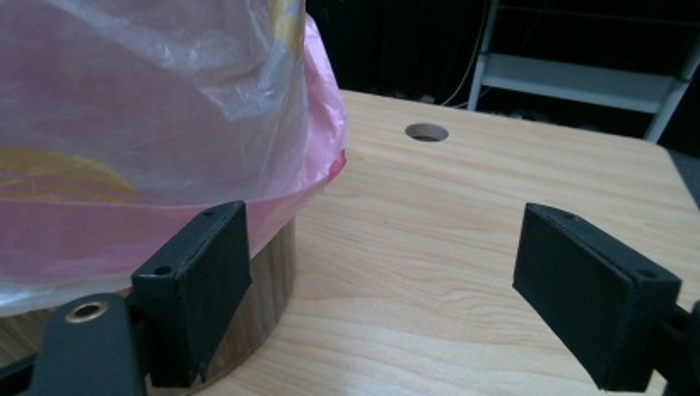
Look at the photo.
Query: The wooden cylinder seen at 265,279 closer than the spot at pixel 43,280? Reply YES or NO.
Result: NO
